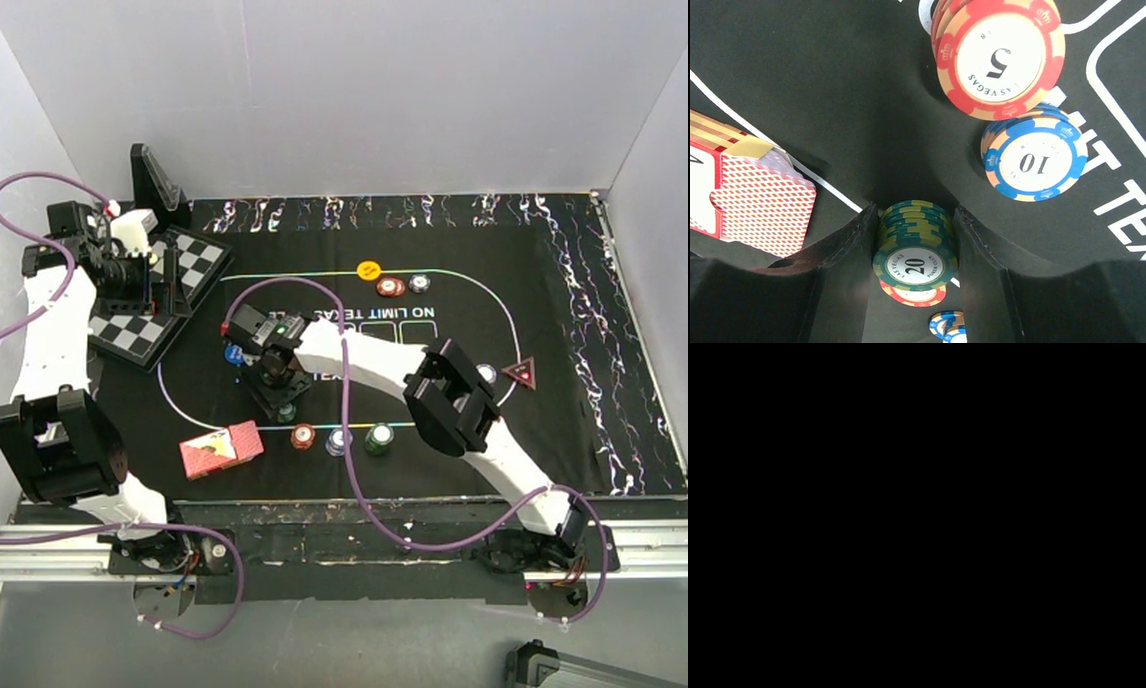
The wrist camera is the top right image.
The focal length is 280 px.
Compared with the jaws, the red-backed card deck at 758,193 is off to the left.
